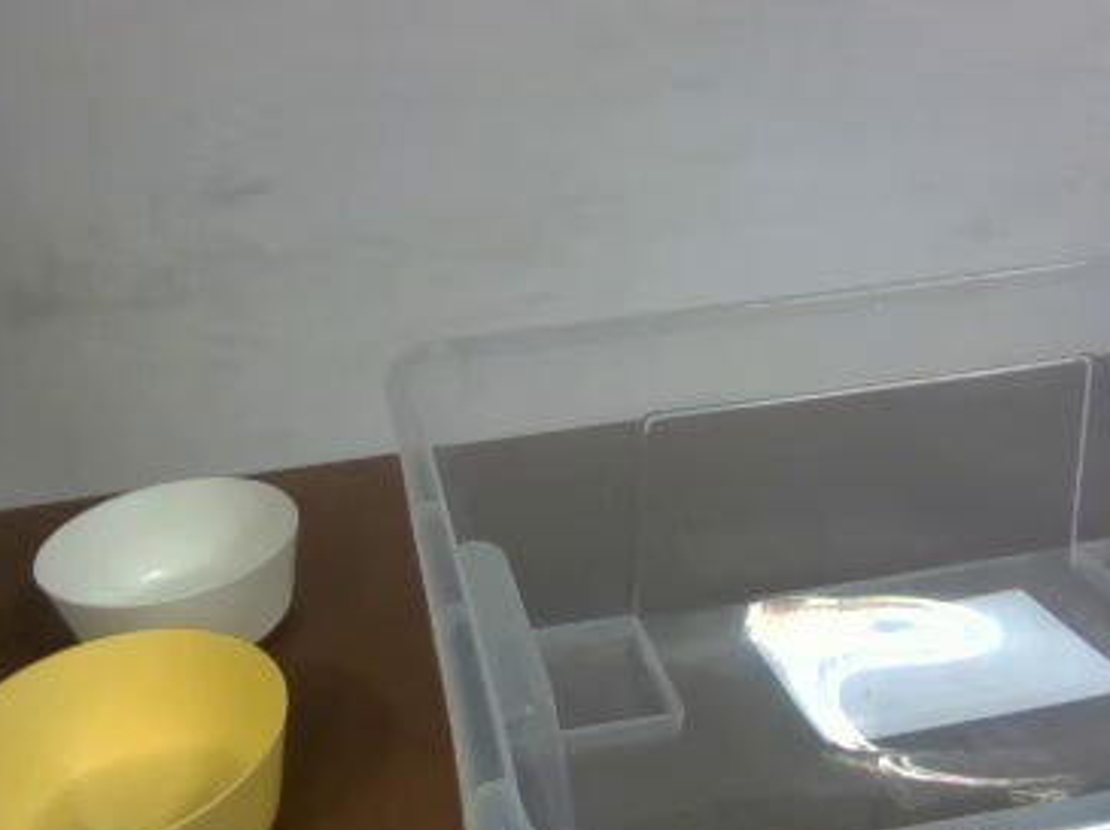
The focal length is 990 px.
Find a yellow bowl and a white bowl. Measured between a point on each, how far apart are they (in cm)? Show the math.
Yellow bowl: pixel (101, 773), depth ~ 37.3 cm
White bowl: pixel (168, 557), depth ~ 49.9 cm
Offset in the image plane ~ 8.2 cm
Depth offset = 49.9 - 37.3 = 12.6 cm
Distance = sqrt(offset in the image plane**2 + depth offset**2) = sqrt(8.2**2 + 12.6**2) = 15.0 cm
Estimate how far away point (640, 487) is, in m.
0.404
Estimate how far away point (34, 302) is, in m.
0.568
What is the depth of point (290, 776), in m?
0.372
